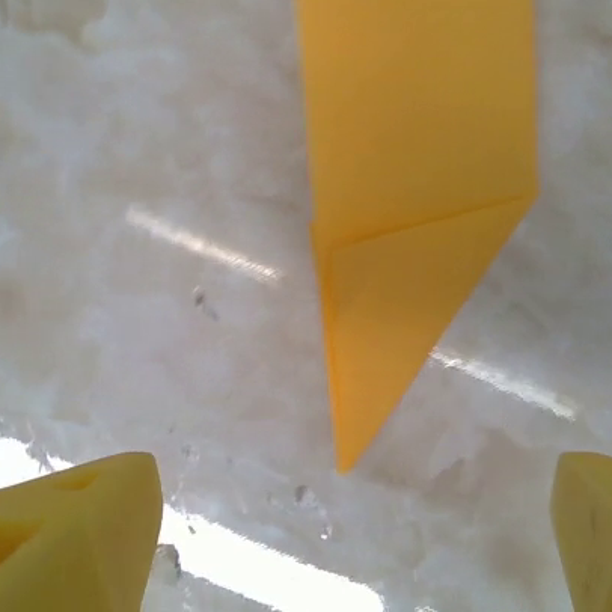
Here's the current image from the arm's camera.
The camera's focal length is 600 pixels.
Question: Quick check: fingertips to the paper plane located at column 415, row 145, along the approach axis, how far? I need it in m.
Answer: 0.160 metres.

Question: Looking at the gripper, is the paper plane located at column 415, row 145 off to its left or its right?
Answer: Right.

